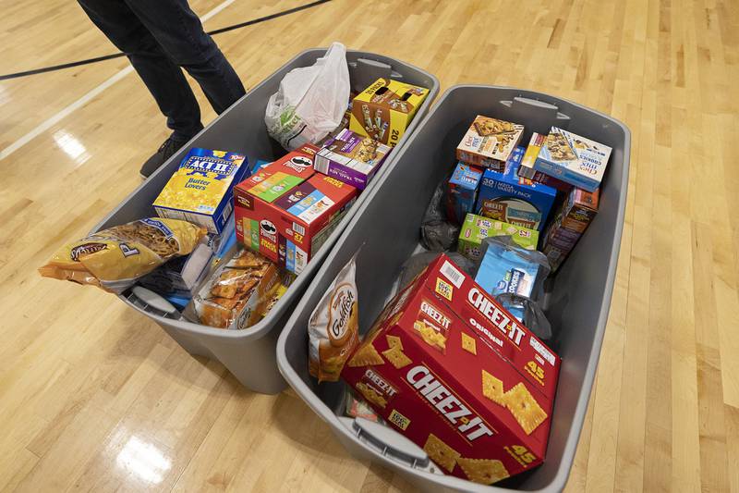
Need the bag of chips at (124, 252)'s length. -> 0.32 m
